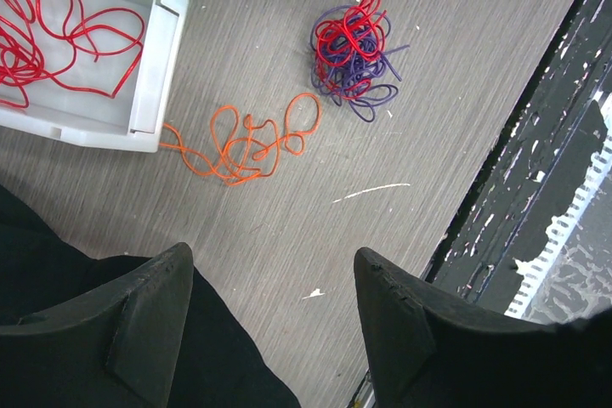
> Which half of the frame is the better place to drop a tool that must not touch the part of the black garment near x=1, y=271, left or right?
right
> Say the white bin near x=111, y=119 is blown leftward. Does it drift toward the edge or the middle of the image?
the edge
